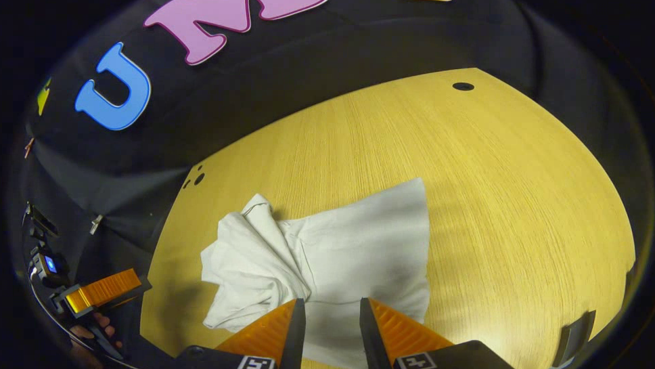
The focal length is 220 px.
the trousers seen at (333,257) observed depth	259 millimeters
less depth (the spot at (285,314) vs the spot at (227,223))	the spot at (285,314)
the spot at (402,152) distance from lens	359 millimeters
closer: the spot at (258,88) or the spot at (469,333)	the spot at (469,333)
